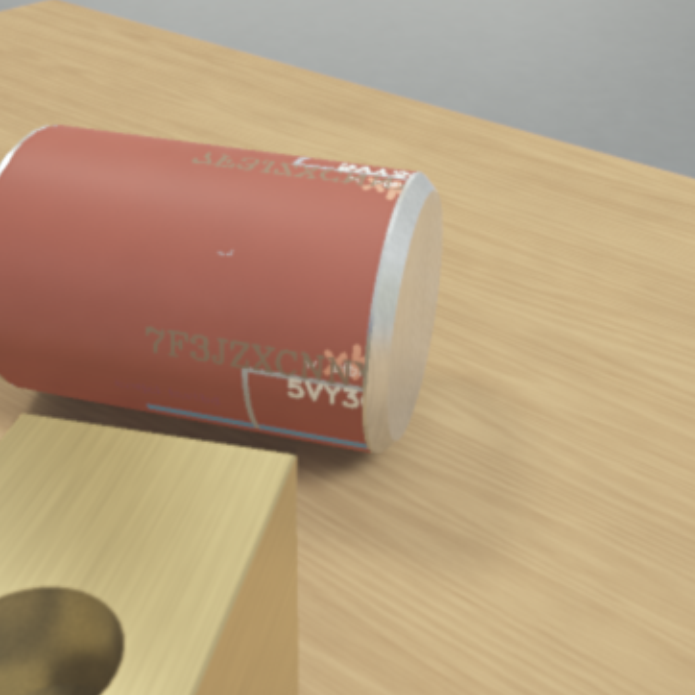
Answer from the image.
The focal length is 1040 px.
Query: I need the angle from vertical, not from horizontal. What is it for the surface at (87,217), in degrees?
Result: 48 deg
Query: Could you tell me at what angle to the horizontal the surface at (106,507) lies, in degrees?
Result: 0 deg
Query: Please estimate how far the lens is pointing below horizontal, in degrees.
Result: 33 deg
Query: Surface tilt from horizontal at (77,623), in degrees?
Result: 90 deg
